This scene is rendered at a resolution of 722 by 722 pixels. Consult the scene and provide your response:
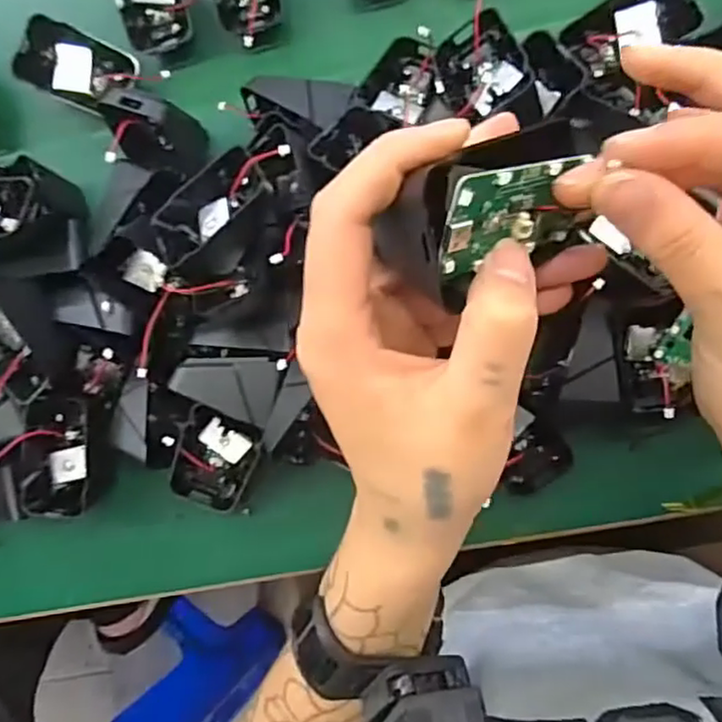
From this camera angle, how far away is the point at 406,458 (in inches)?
7.78

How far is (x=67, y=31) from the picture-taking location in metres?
0.403

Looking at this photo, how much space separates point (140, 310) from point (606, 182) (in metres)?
0.284

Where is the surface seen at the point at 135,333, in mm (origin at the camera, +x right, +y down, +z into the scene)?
(-130, -16, 373)

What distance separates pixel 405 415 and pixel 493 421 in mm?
26

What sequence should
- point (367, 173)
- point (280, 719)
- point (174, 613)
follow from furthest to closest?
point (174, 613)
point (280, 719)
point (367, 173)

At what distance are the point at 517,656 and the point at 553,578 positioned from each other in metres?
0.105

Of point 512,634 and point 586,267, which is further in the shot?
point 512,634

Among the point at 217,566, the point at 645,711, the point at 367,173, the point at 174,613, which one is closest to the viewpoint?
the point at 367,173

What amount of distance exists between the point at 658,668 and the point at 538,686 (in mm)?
54

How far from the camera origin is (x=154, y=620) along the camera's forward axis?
940 millimetres

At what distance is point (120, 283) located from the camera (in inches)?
14.47

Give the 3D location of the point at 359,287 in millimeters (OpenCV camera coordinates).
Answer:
(0, -22, 186)

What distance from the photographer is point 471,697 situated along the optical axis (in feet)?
0.796

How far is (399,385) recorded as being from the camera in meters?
0.193

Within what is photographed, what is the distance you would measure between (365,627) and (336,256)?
0.146 m

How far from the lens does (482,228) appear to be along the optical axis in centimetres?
18.1

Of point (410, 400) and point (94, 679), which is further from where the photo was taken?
point (94, 679)

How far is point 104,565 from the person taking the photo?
43.1cm

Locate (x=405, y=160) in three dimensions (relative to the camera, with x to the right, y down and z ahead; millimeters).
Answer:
(12, -55, 175)

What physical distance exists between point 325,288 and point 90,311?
0.236 metres

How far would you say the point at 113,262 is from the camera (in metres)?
0.355

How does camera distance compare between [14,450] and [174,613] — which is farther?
[174,613]
